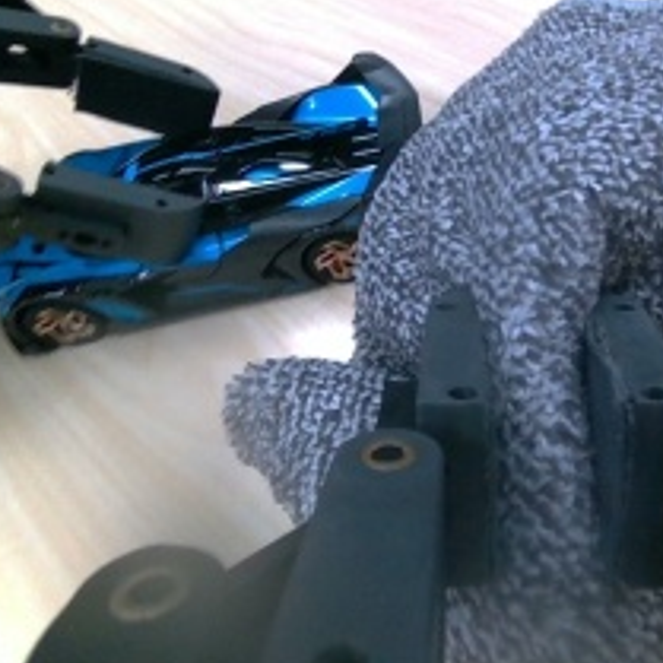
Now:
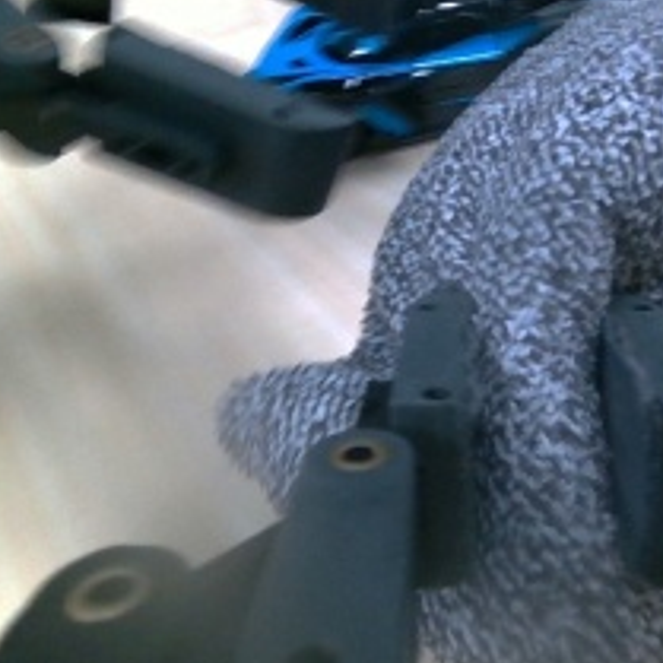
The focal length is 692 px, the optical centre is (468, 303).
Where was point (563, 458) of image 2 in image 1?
moved
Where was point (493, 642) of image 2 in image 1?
moved
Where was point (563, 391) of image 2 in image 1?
moved
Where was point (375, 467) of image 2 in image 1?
on the gripper
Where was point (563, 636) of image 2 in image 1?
moved
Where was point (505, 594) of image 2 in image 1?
moved
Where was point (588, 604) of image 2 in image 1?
moved
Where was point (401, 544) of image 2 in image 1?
on the gripper
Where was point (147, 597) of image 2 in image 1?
on the gripper
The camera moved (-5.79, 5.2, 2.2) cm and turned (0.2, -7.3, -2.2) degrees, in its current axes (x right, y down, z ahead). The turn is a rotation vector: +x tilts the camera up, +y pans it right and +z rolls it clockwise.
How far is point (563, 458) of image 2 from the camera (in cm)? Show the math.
Match in image 1: it moved, so can't triangulate
Depth ≈ 7.4 cm
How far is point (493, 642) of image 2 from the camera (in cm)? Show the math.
Match in image 1: it moved, so can't triangulate
Depth ≈ 7.5 cm
